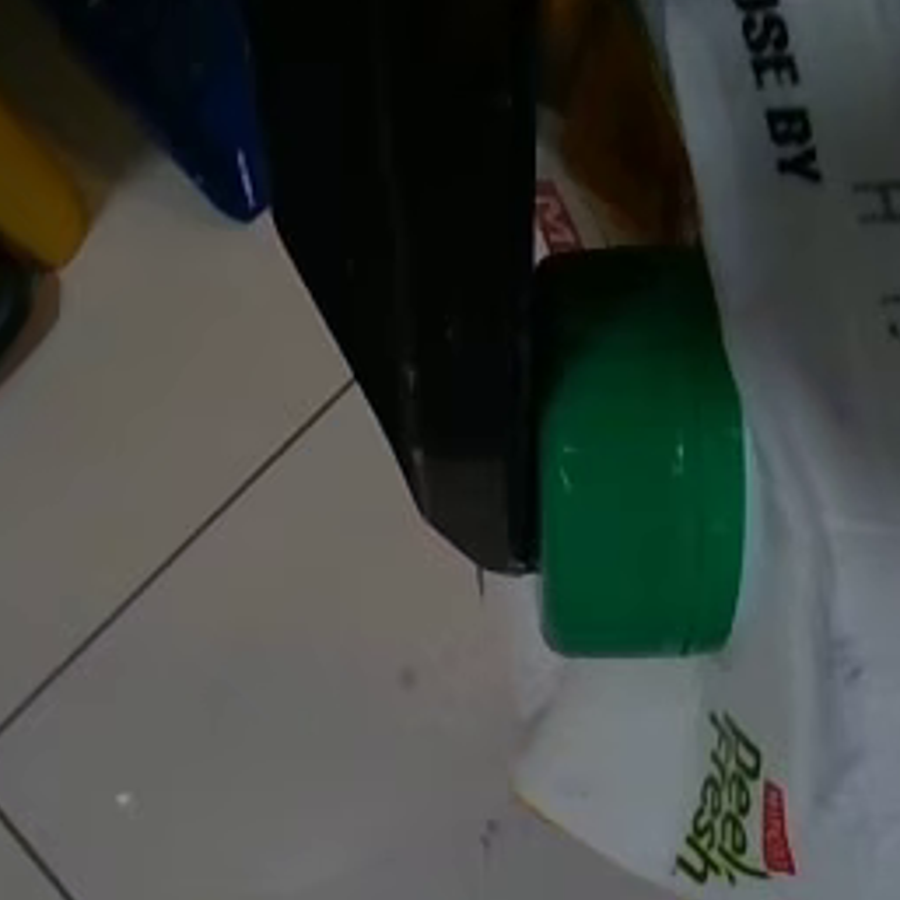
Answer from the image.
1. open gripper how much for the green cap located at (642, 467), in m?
about 0.012 metres
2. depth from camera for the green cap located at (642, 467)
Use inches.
about 3.2 inches
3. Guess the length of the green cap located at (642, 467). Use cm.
about 2.5 centimetres
